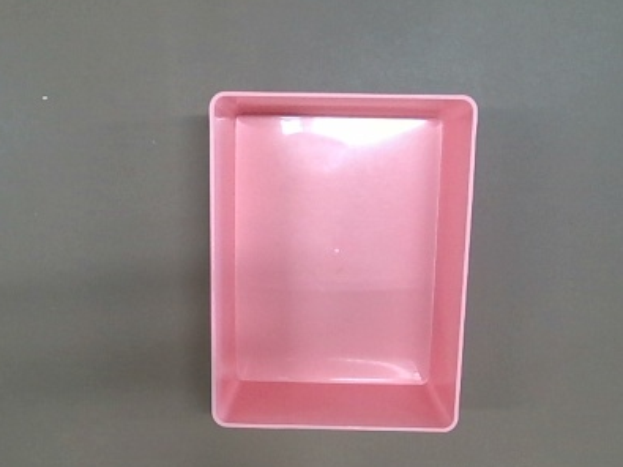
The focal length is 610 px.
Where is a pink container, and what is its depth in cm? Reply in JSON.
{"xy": [456, 262], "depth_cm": 59.8}
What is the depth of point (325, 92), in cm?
63.9
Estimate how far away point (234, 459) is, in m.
0.72
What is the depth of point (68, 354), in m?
0.70
